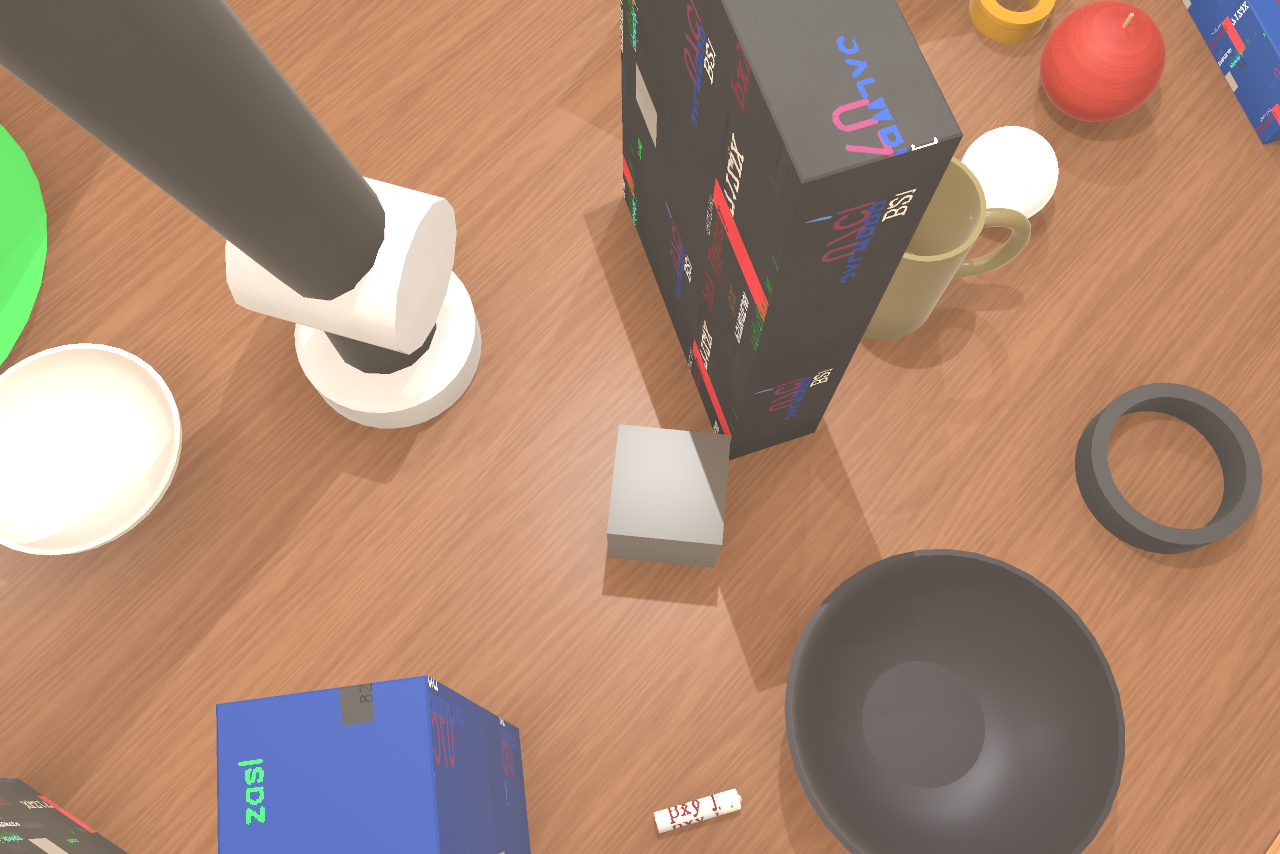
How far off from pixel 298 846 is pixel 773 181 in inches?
9.91

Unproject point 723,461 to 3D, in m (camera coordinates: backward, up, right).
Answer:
(-0.563, -0.018, 0.043)

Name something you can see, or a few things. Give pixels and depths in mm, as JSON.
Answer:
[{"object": "box", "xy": [776, 188], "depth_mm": 367}]

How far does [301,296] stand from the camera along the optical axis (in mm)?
505

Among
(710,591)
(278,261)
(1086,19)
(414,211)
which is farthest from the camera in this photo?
(1086,19)

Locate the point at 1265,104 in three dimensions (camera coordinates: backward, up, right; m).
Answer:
(-0.681, 0.201, 0.390)

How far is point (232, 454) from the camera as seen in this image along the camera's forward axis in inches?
24.56

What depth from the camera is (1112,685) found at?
525 millimetres

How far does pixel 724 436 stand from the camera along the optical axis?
567mm

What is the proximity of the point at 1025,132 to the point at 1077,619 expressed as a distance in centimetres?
28.3

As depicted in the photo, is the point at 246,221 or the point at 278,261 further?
the point at 278,261

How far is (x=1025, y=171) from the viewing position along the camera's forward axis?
0.624m

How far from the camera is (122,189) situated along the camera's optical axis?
678mm

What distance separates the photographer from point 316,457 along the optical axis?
623mm

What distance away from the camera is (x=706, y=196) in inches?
18.39

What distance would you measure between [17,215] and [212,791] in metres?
0.360

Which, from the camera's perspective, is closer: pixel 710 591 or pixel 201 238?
pixel 710 591

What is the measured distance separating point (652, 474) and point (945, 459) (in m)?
0.181
